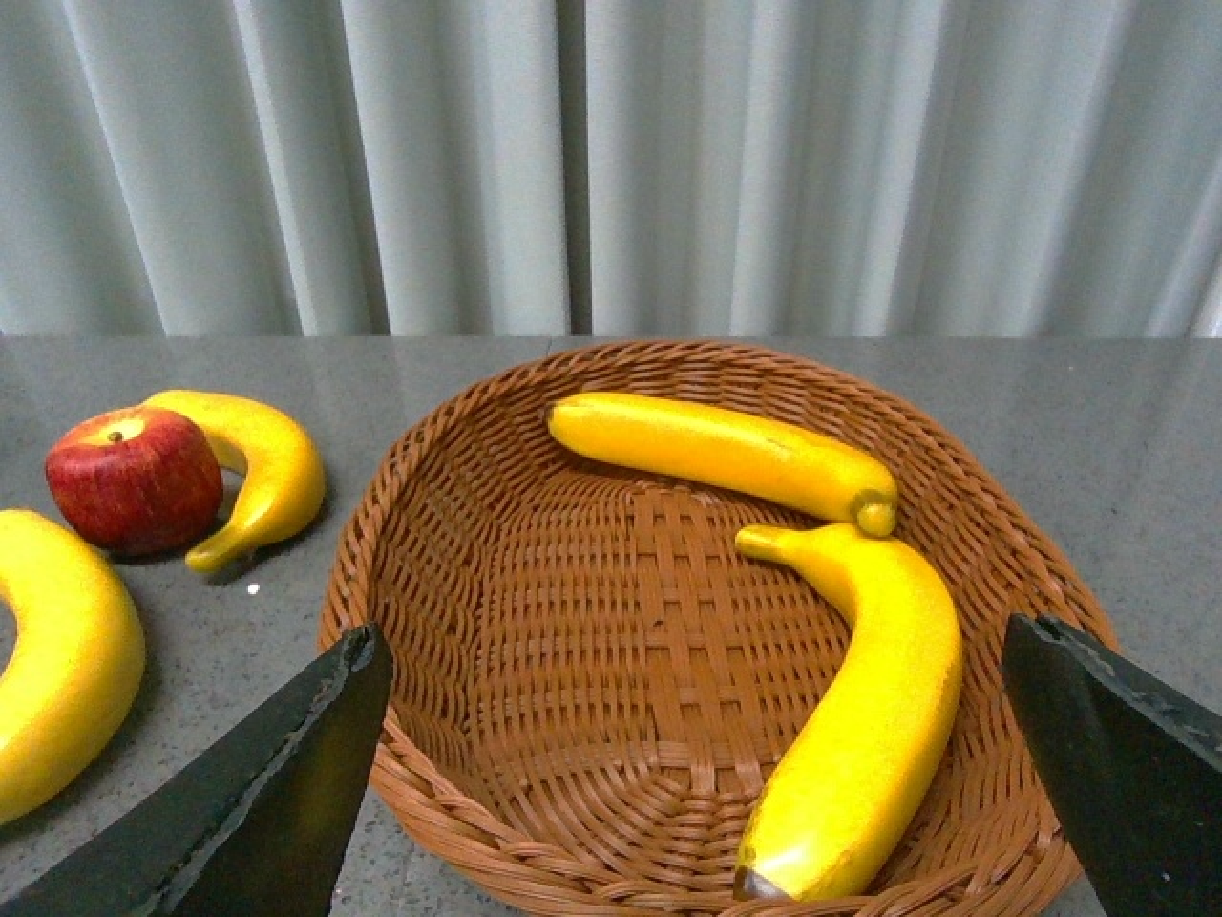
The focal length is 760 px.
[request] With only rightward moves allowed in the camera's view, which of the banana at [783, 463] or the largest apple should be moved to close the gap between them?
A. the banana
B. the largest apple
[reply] B. the largest apple
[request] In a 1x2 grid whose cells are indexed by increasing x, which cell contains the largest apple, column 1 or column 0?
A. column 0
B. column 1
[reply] A. column 0
